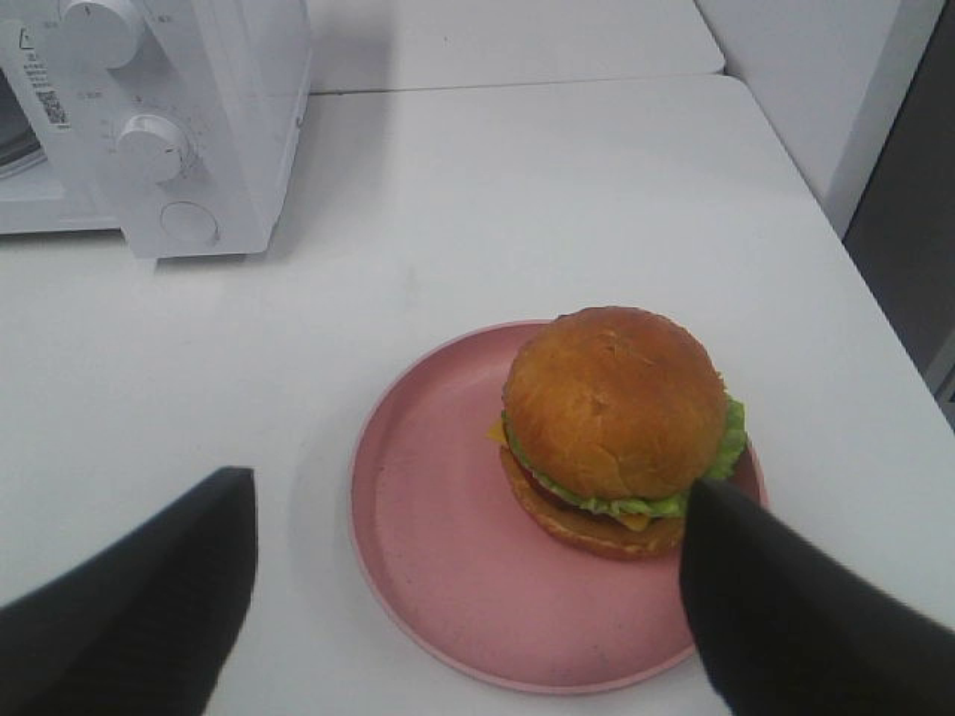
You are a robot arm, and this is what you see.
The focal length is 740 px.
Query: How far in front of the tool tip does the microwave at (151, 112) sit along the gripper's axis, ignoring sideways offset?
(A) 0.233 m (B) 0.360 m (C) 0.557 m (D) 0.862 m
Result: B
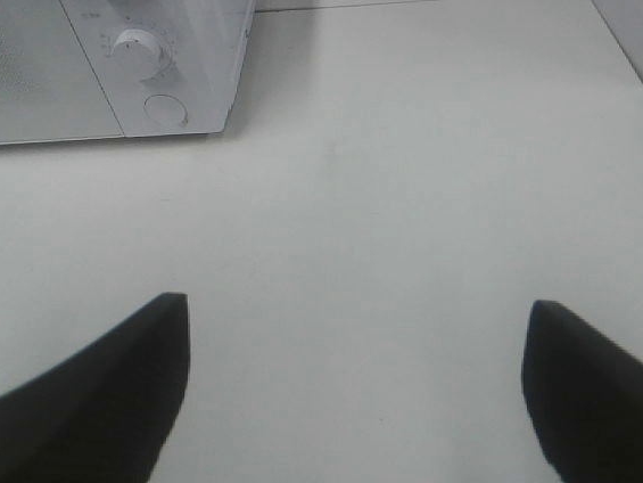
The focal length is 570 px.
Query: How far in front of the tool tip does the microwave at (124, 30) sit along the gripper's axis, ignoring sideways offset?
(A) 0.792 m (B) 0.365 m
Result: B
